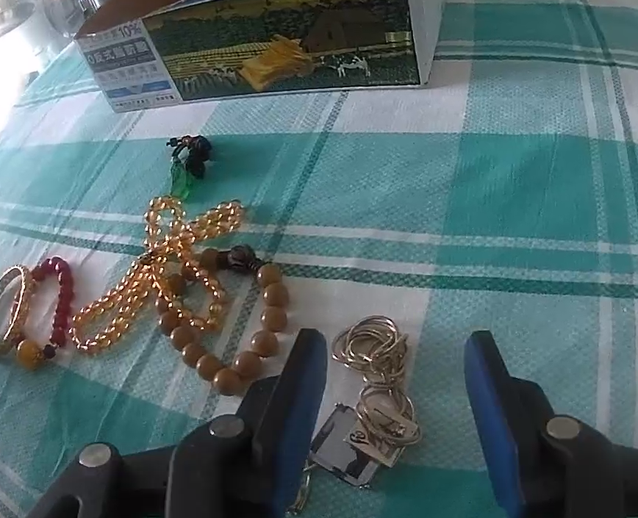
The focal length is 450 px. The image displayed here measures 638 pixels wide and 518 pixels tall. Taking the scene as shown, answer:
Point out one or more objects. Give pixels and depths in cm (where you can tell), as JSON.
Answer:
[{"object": "open cardboard box", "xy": [283, 29], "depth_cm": 25.2}, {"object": "silver ring chain", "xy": [373, 359]}]

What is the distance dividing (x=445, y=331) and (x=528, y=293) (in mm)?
39

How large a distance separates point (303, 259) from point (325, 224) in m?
0.02

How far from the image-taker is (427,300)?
186 millimetres

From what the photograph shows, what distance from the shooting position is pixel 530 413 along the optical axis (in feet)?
0.26

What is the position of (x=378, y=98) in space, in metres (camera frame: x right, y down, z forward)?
(0.036, -0.101, 0.271)

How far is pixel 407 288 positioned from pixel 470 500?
9.3 centimetres

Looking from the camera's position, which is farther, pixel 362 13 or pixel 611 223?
pixel 362 13

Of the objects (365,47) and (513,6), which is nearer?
(365,47)

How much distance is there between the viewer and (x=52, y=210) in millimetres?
304

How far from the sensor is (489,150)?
0.22 meters

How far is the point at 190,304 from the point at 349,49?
174mm

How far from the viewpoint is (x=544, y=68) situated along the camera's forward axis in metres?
0.25

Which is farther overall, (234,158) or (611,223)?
(234,158)

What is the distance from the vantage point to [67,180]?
1.050ft

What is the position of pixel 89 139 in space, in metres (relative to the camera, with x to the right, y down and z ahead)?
(-0.203, -0.097, 0.348)

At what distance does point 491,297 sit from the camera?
0.18 meters

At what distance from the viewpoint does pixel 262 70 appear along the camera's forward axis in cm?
28.6
